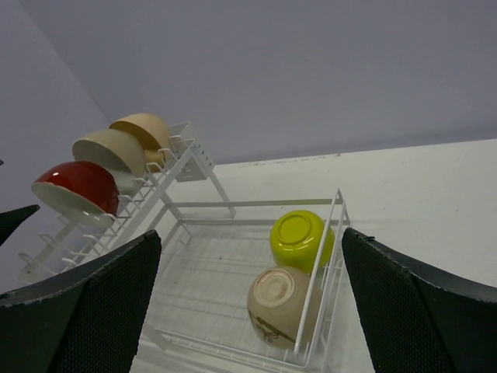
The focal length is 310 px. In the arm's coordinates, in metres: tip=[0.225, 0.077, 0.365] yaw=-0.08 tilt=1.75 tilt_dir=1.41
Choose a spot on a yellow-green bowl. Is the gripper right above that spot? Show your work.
Yellow-green bowl: at (297, 231)
Spot straight below the gripper: below the picture
Gap right in the picture ≈ -0.032 m
Gap up in the picture ≈ 0.239 m
Picture right, in the arm's axes = (cos(yaw), sin(yaw)) = (cos(-0.08), sin(-0.08)) = (0.997, -0.080)
Picture up, in the arm's axes = (-sin(yaw), cos(yaw)) = (0.080, 0.997)
Move = gap right · picture right + gap up · picture up = -0.032 · (0.997, -0.080) + 0.239 · (0.080, 0.997) = (-0.013, 0.241) m
Goal = tip + move = (0.225, 0.077) + (-0.013, 0.241) = (0.212, 0.318) m
Distance to move = √((-0.013)² + 0.241²) = 0.241 m
Lined up (within 0.02 m)? 0.241 ≥ 0.02, so no
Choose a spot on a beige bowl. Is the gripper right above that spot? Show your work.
Beige bowl: at (276, 293)
Spot straight below the gripper: below the picture
Gap right in the picture ≈ -0.071 m
Gap up in the picture ≈ 0.130 m
Picture right, in the arm's axes = (cos(yaw), sin(yaw)) = (cos(-0.08), sin(-0.08)) = (0.997, -0.080)
Picture up, in the arm's axes = (-sin(yaw), cos(yaw)) = (0.080, 0.997)
Move = gap right · picture right + gap up · picture up = -0.071 · (0.997, -0.080) + 0.130 · (0.080, 0.997) = (-0.060, 0.135) m
Goal = tip + move = (0.225, 0.077) + (-0.060, 0.135) = (0.165, 0.212) m
Distance to move = √((-0.060)² + 0.135²) = 0.148 m
Lined up (within 0.02 m)? 0.148 ≥ 0.02, so no
